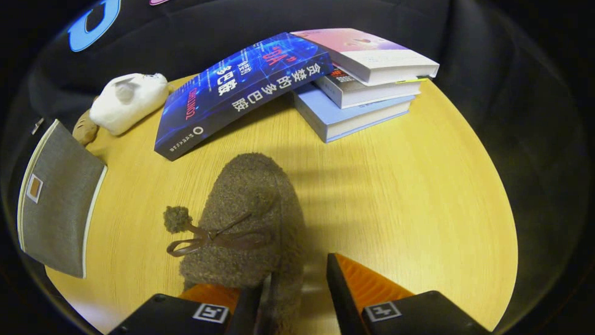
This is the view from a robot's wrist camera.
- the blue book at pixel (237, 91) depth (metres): 0.223
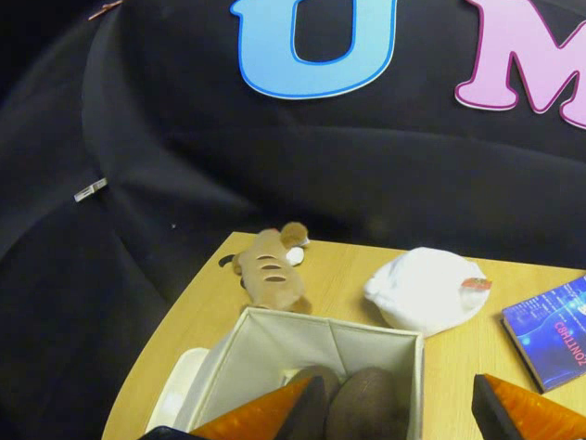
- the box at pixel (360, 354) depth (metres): 0.294
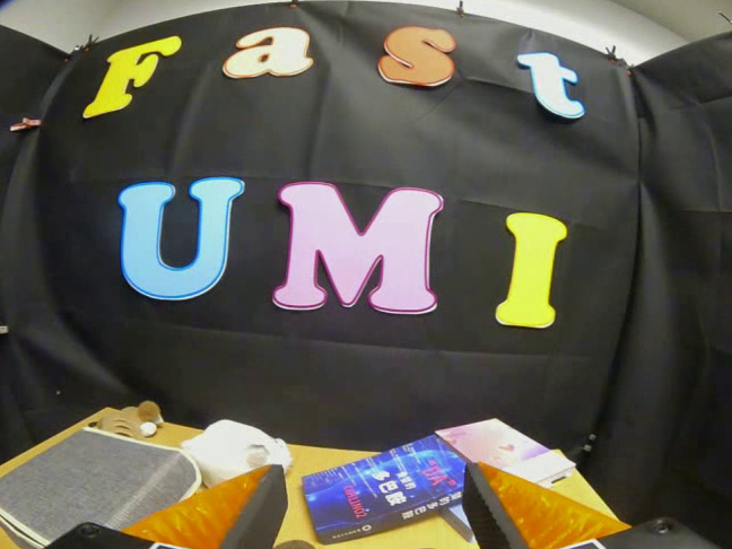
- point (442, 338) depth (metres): 0.826
